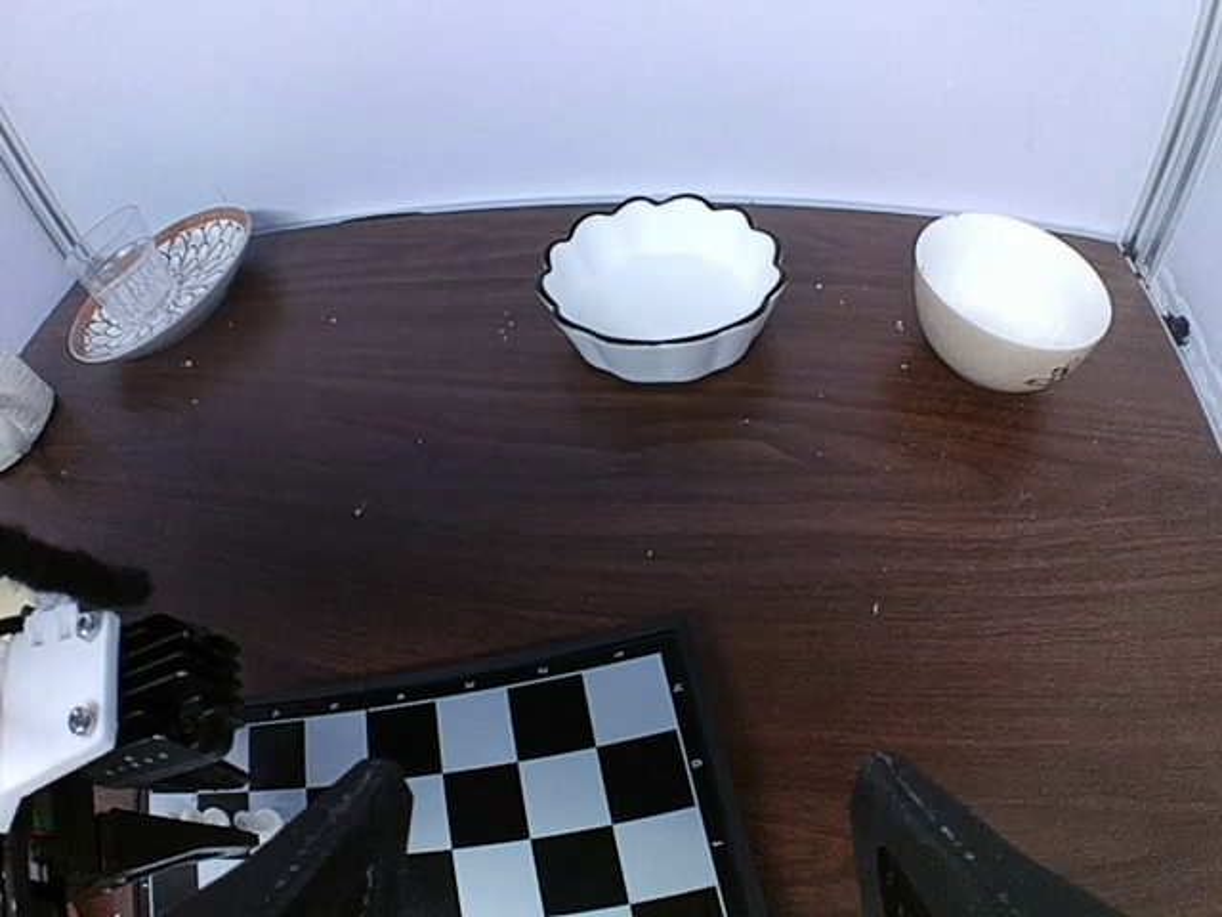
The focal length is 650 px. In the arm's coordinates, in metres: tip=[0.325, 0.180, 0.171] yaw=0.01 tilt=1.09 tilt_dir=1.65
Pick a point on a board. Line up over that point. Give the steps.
Board: pixel (566, 772)
Spot straight below the gripper: (683, 849)
Gap right in the image ≈ -0.044 m
Gap up in the image ≈ 0.031 m
Image right, in the arm's axes = (cos(yaw), sin(yaw)) = (cos(0.01), sin(0.01)) = (1.000, 0.010)
Image up, in the arm's axes = (-sin(yaw), cos(yaw)) = (-0.010, 1.000)
Move = gap right * image right + gap up * image up = -0.044 * (1.000, 0.010) + 0.031 * (-0.010, 1.000) = (-0.044, 0.031) m
Target = tip + move = (0.325, 0.180) + (-0.044, 0.031) = (0.281, 0.211) m
Length of the move = sqrt((-0.044)^2 + 0.031^2) = 0.054 m
Lined up to begin with (within 0.02 m)? 0.054 >= 0.02, so no
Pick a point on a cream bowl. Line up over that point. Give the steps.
Cream bowl: pixel (1012, 306)
Spot straight below the gripper: (683, 849)
Gap right in the image ≈ 0.222 m
Gap up in the image ≈ 0.265 m
Image right, in the arm's axes = (cos(yaw), sin(yaw)) = (cos(0.01), sin(0.01)) = (1.000, 0.010)
Image up, in the arm's axes = (-sin(yaw), cos(yaw)) = (-0.010, 1.000)
Move = gap right * image right + gap up * image up = 0.222 * (1.000, 0.010) + 0.265 * (-0.010, 1.000) = (0.219, 0.267) m
Target = tip + move = (0.325, 0.180) + (0.219, 0.267) = (0.544, 0.447) m
Length of the move = sqrt(0.219^2 + 0.267^2) = 0.345 m
Lined up to begin with (within 0.02 m)? 0.345 >= 0.02, so no
